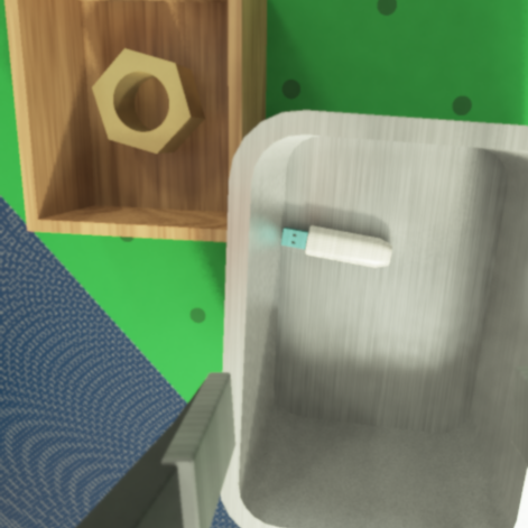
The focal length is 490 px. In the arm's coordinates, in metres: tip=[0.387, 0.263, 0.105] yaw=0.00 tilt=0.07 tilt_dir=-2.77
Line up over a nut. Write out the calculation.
Nut: at (122, 96)
Going straight down, the gripper lands at: (367, 285)
Gap right in the picture ≈ -0.107 m
Gap up in the picture ≈ 0.091 m
Picture right, in the arm's axes = (cos(yaw), sin(yaw)) = (cos(0.00), sin(0.00)) = (1.000, 0.000)
Picture up, in the arm's axes = (-sin(yaw), cos(yaw)) = (0.000, 1.000)
Move = gap right × picture right + gap up × picture up = -0.107 × (1.000, 0.000) + 0.091 × (0.000, 1.000) = (-0.107, 0.091) m
Goal = tip + move = (0.387, 0.263) + (-0.107, 0.091) = (0.280, 0.354) m
Distance to move = √((-0.107)² + 0.091²) = 0.140 m
Lined up before the move (within 0.02 m)? 0.140 ≥ 0.02, so no
